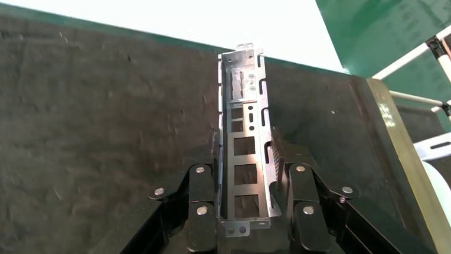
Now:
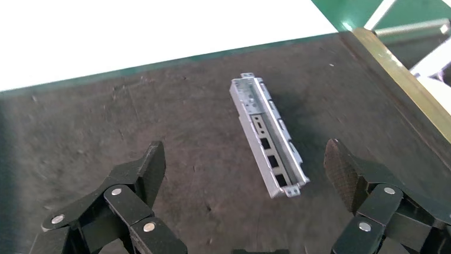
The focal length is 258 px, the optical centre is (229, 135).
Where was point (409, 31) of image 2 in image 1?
[406, 99]
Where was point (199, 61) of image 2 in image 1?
[163, 44]
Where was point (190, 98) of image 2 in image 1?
[122, 92]
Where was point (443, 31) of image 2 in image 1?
[433, 110]
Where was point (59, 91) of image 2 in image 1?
out of view
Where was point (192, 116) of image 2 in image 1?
[112, 120]
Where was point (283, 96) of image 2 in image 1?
hidden
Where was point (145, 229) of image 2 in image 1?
on the gripper
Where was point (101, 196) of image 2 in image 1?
on the gripper
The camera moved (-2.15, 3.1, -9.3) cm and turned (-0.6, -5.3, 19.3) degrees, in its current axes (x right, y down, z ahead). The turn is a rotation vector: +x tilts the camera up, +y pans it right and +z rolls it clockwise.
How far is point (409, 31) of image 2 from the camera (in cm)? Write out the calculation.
In image 1: (406, 99)
Lens distortion: small
With the camera's turn undone = (406, 99) rotated by (0.6, 5.3, -19.3) degrees = (419, 29)
Parallax in x = 419 - 409 = 10 px
Pixels from centre = 419 - 229 = 190 px
Depth = (focal length · move right - pixels from centre · move ahead) / parallax = (258 · (-2.15) - 190 · (-9.3)) / 10 = (-554.7 - (-1767)) / 10 = 1212.3 / 10 = 121.2 cm
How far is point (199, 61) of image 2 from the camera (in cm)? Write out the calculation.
In image 1: (163, 44)
Lens distortion: small
With the camera's turn undone = (163, 44) rotated by (0.6, 5.3, -19.3) degrees = (161, 66)
Parallax in x = 161 - 199 = -38 px
Pixels from centre = 161 - 229 = -68 px
Depth = (focal length · move right - pixels from centre · move ahead) / parallax = (258 · (-2.15) - (-68) · (-9.3)) / (-38) = (-554.7 - 632.4) / (-38) = -1187.1 / (-38) = 31.2 cm
